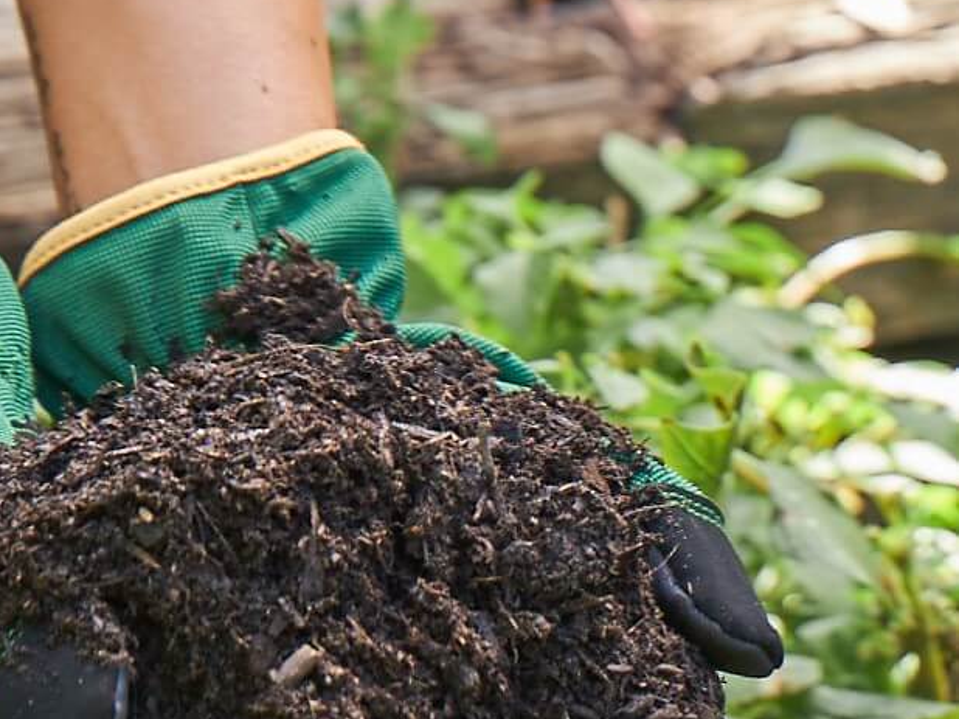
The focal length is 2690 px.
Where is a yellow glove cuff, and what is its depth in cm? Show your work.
Pixel: (176, 193)
Edge pixels: (24, 261), (349, 134)
Apparent size = √((349 - 24)² + (261 - 134)²) = 349 px
Real size ≈ 9.2 cm
Depth = focal length × real size / apparent size = 2690 × 9.2 / 349 = 70.9 cm
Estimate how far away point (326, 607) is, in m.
0.599
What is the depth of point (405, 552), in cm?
61.4
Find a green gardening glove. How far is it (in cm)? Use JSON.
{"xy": [348, 219], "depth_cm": 71.8}
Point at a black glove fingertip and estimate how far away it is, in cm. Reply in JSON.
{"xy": [47, 713], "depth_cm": 58.4}
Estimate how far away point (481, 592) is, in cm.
61.4
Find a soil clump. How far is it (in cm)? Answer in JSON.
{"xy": [359, 597], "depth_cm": 60.3}
